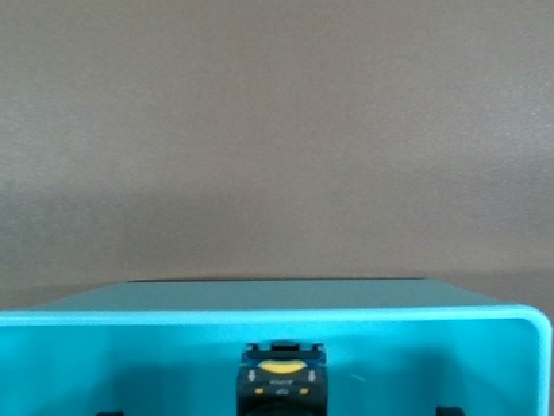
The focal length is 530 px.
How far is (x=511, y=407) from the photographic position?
0.152 meters

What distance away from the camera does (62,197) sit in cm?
20.3

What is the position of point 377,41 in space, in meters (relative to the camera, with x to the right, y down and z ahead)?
(0.038, -0.062, 0.194)

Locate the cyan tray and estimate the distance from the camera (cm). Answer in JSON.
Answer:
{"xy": [260, 316], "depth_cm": 14.3}

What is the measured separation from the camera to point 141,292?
0.176 m

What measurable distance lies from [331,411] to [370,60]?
0.139 metres

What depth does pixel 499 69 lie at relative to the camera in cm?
19.3

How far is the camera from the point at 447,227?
19.8 cm

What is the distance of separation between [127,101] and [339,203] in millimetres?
88

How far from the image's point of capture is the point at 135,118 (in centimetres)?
20.0

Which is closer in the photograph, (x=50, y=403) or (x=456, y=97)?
(x=50, y=403)

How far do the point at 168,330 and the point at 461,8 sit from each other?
6.53 inches

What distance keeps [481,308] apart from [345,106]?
0.092 metres

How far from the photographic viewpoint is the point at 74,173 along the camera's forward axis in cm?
20.3

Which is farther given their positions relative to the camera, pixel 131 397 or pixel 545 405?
pixel 131 397

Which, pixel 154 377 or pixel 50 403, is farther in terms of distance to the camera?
pixel 154 377

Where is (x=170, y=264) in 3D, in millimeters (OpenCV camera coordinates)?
(-40, 22, 204)

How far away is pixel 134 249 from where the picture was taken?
204 mm
